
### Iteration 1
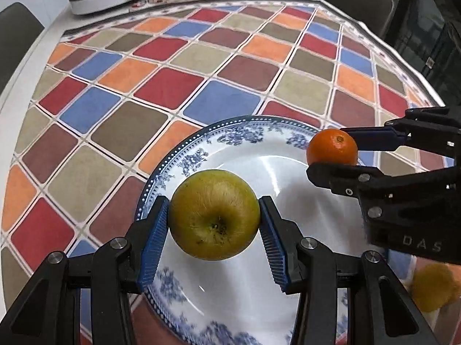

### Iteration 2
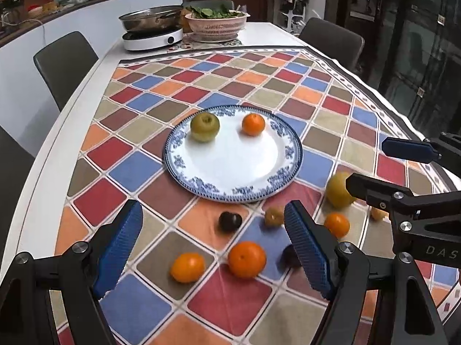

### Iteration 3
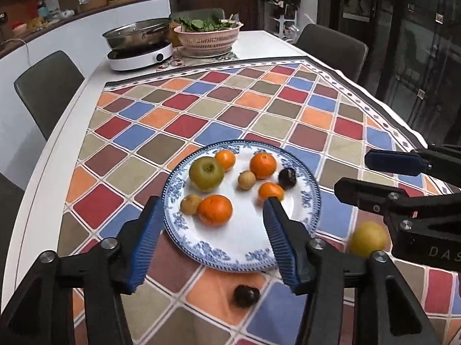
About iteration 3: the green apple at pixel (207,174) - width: 1.8 in
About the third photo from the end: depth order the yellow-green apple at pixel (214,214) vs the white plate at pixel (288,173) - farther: the white plate
